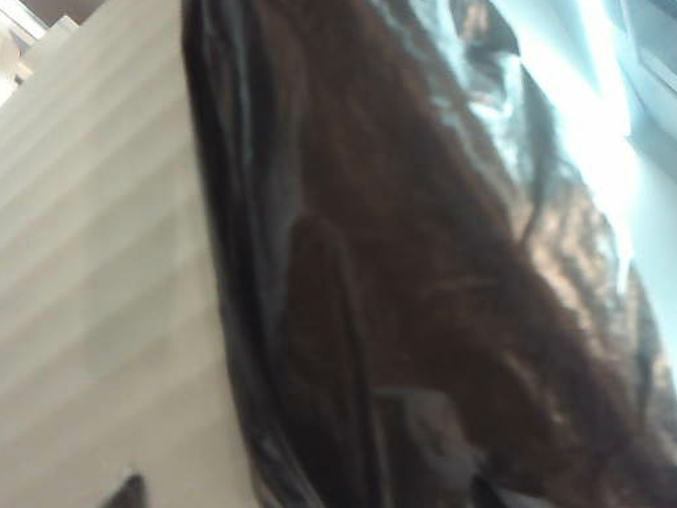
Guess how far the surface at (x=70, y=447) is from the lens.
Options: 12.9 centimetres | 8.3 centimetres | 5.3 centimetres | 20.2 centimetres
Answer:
12.9 centimetres
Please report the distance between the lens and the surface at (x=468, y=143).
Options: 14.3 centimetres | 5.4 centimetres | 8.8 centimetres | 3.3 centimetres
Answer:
8.8 centimetres
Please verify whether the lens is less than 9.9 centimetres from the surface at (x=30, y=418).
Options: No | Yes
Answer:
No
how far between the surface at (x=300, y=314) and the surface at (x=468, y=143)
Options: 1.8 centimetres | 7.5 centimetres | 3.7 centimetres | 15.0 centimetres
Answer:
3.7 centimetres
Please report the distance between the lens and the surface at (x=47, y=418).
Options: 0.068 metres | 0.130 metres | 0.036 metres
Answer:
0.130 metres
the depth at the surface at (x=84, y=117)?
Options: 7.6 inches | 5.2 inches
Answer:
5.2 inches
